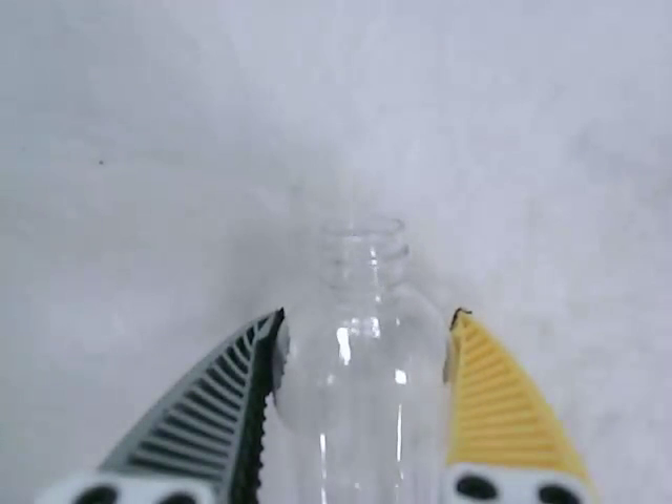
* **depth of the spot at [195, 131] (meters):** 0.126
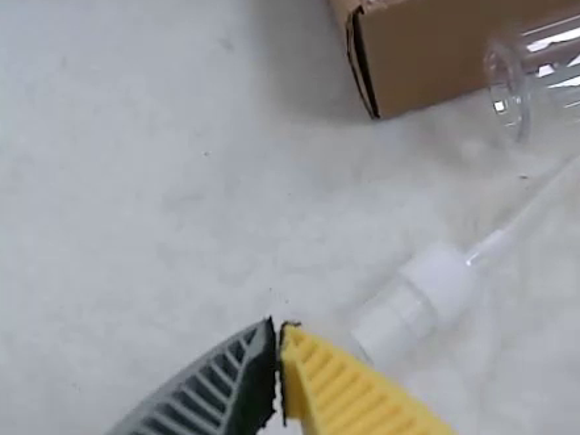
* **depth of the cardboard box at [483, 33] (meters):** 0.207
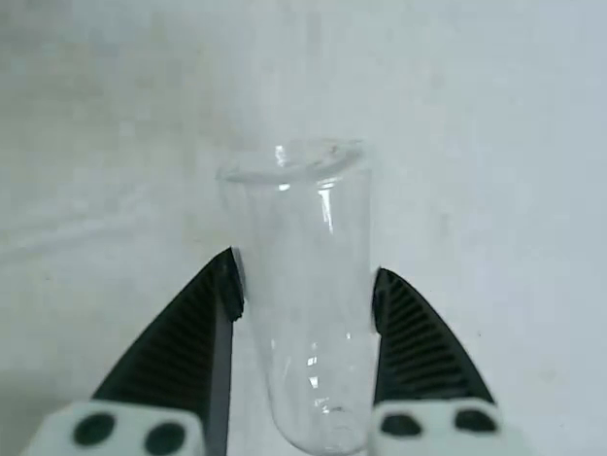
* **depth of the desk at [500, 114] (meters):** 0.208
